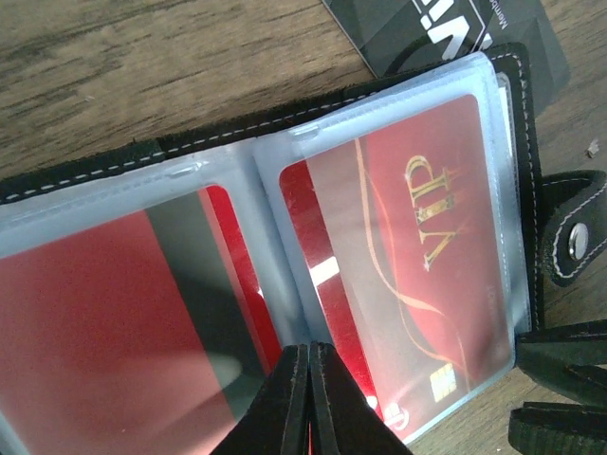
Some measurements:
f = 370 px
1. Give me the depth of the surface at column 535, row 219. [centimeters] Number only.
11.4
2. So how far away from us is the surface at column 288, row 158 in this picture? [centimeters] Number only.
7.7
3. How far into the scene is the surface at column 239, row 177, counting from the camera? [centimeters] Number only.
7.8
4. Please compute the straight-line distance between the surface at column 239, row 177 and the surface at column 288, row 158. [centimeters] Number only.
1.1
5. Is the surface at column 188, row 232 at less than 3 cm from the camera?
nope
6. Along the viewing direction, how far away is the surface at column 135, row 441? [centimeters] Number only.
8.0
